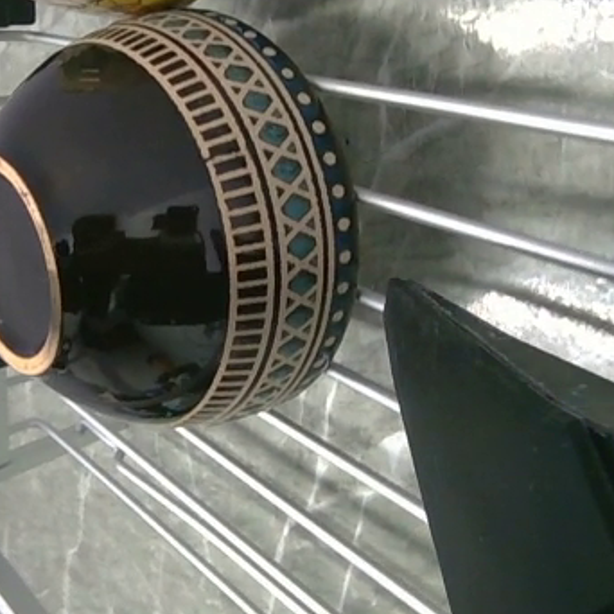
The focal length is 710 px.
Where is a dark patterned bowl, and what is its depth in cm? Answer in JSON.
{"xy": [155, 212], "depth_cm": 14.3}
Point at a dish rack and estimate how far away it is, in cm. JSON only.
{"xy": [175, 512], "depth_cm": 32.1}
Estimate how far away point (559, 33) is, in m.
0.161
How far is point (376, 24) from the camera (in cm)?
19.7
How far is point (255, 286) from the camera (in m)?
0.147
